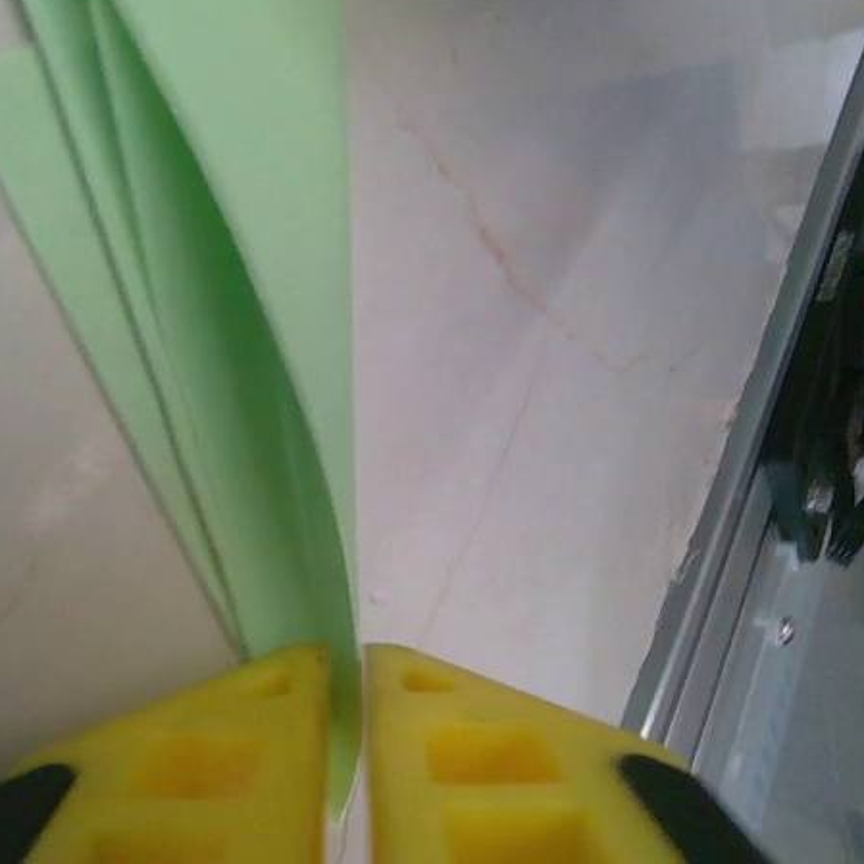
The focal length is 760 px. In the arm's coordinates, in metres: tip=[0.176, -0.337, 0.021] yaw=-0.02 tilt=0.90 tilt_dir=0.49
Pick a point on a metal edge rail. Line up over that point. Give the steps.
Metal edge rail: at (736, 576)
Going straight down, the gripper lands at: (302, 666)
Offset right in the image ≈ 0.196 m
Offset up in the image ≈ -0.032 m (measured parallel to the ground, though from here the point appears above the landing spot)
Image right, in the arm's axes = (cos(yaw), sin(yaw)) = (cos(-0.02), sin(-0.02)) = (1.000, -0.020)
Image up, in the arm's axes = (-sin(yaw), cos(yaw)) = (0.020, 1.000)
Move = offset right × image right + offset up × image up = 0.196 × (1.000, -0.020) + (-0.032) × (0.020, 1.000) = (0.195, -0.036) m
Target = tip + move = (0.176, -0.337) + (0.195, -0.036) = (0.371, -0.373) m
Distance to move = √(0.195² + (-0.036)²) = 0.198 m
Already lined up (within 0.02 m)? 0.198 ≥ 0.02, so no
